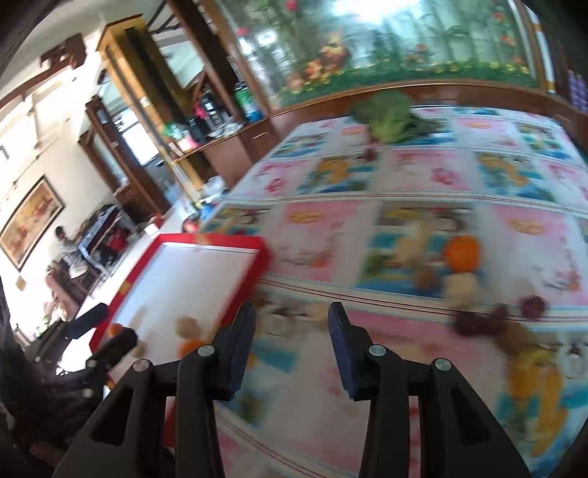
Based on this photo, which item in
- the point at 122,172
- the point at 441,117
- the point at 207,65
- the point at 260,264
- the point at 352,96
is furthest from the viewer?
the point at 122,172

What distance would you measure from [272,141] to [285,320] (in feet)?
4.778

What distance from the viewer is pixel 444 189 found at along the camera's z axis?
0.755 feet

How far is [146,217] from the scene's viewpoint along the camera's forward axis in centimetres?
347.2

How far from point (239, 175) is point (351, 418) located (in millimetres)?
1718

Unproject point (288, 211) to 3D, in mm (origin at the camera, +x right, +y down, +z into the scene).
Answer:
(-5, -56, 334)

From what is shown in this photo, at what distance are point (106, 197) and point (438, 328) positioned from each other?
17.594 ft

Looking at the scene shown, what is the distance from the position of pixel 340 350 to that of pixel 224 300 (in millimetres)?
189

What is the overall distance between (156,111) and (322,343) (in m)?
2.214

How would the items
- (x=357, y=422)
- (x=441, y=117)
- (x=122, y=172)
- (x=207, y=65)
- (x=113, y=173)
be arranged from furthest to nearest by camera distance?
(x=113, y=173), (x=122, y=172), (x=207, y=65), (x=441, y=117), (x=357, y=422)

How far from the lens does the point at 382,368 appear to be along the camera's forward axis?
0.065 metres

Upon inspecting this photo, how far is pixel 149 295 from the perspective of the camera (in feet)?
1.008

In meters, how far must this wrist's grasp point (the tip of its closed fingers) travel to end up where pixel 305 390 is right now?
0.077

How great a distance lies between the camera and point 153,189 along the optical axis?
3.097 meters

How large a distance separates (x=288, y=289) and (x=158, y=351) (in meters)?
0.182

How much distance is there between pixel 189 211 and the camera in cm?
229.5

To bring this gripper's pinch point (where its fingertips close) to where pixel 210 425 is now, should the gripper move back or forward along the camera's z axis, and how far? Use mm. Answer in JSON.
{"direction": "back", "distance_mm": 83}

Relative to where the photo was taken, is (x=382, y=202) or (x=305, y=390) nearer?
(x=305, y=390)

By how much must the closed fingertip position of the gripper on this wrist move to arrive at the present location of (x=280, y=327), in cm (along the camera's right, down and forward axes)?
(-1.1, 3.7, 7.4)

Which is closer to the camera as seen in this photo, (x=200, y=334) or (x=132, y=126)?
(x=200, y=334)

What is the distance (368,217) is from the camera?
0.837ft

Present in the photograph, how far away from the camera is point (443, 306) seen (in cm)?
14.8

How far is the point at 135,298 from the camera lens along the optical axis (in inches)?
12.45

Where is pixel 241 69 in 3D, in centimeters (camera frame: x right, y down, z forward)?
(-31.7, -114.5, 108.8)

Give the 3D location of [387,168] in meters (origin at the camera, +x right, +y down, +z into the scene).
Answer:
(0.146, -0.122, 0.308)

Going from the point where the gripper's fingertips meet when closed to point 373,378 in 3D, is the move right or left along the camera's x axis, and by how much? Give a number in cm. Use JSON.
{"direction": "right", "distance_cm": 2.7}

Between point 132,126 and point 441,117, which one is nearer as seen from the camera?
point 441,117
